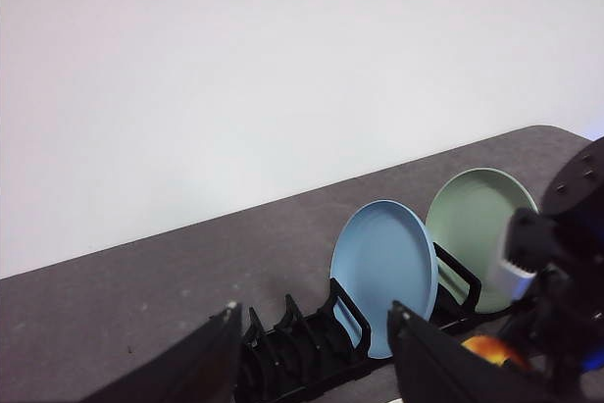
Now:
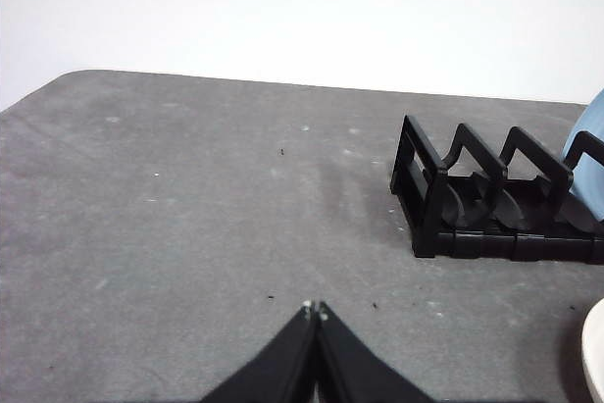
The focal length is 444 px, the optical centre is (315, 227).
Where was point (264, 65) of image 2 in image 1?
[92, 238]
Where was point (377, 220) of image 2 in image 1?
hidden
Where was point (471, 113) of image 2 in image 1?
[276, 226]
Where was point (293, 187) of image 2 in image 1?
hidden
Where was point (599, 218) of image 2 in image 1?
[354, 345]
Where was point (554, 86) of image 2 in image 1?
[334, 173]
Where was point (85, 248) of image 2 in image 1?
out of view
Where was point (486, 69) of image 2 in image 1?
[279, 179]
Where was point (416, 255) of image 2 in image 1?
out of view
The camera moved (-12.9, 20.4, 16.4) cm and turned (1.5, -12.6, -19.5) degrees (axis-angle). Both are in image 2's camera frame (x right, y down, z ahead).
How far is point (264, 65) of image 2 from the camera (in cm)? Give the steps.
Same point in image 1: (92, 238)
Lens distortion: small
Without the rotation = (92, 238) rotated by (-1.5, 12.6, 19.5) degrees = (209, 195)
Parallax in y = 195 - 65 = 130 px
Pixels from centre = 195 - 227 = -32 px
Depth = (focal length · move down - pixels from centre · move ahead) / parallax = (444 · 20.4 - (-32) · 16.4) / 130 = (9057.6 - (-524.8)) / 130 = 9582.4 / 130 = 73.7 cm
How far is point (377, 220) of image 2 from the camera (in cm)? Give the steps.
Same point in image 1: hidden, so can't triangulate
Estimated depth ≈ 40.7 cm
